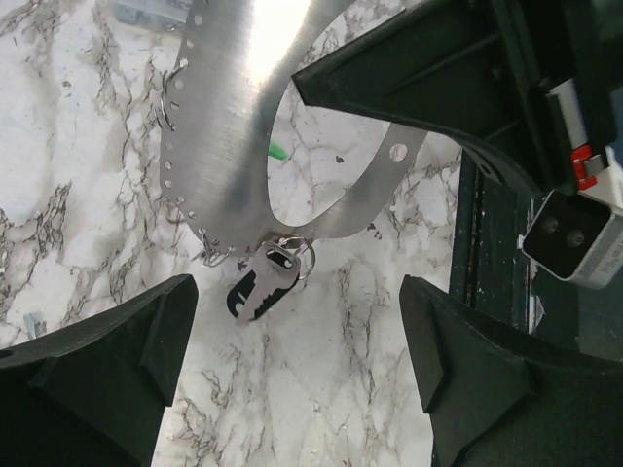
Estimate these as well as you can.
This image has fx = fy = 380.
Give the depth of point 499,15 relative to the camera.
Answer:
I'd say 14.1 centimetres.
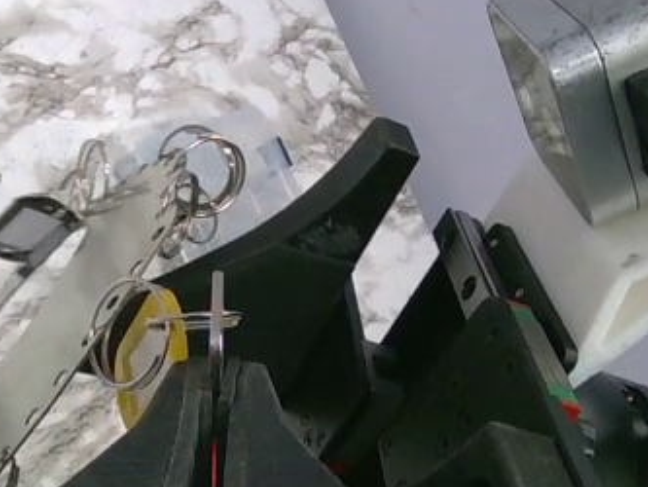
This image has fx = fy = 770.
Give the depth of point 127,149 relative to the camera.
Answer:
I'd say 54.7 centimetres.
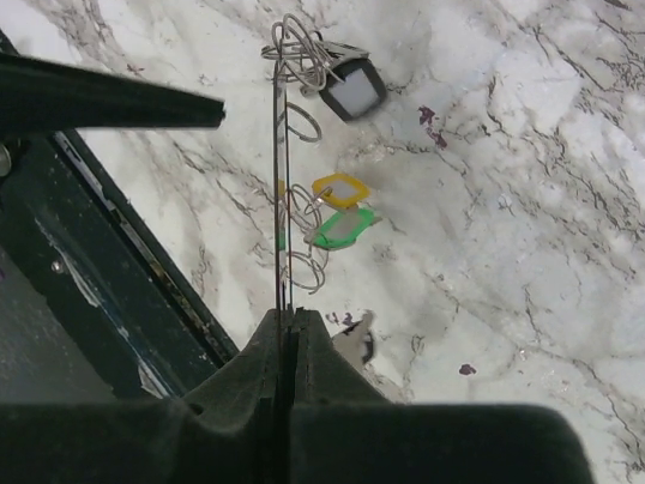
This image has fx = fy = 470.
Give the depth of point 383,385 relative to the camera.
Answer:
I'd say 31.1 centimetres.
